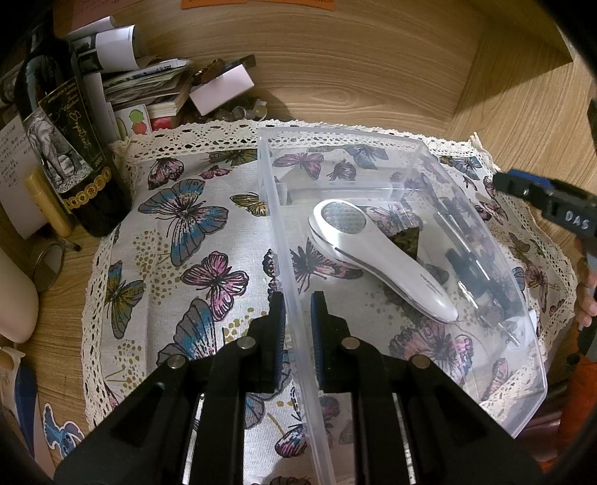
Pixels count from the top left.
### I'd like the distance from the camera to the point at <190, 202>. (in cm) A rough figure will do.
20

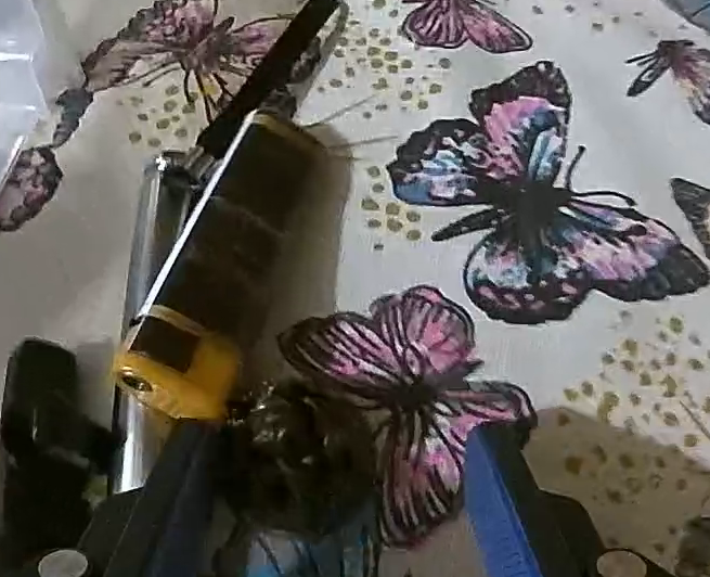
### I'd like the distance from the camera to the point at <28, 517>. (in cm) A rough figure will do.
11

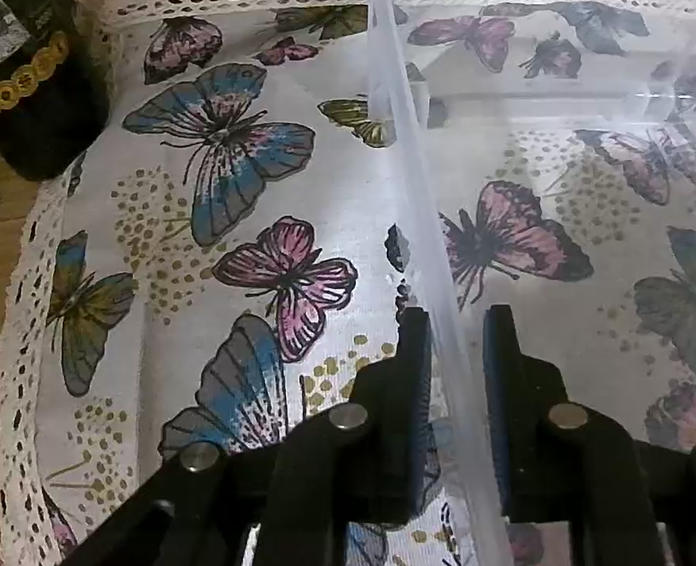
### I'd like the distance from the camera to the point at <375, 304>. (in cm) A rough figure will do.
17

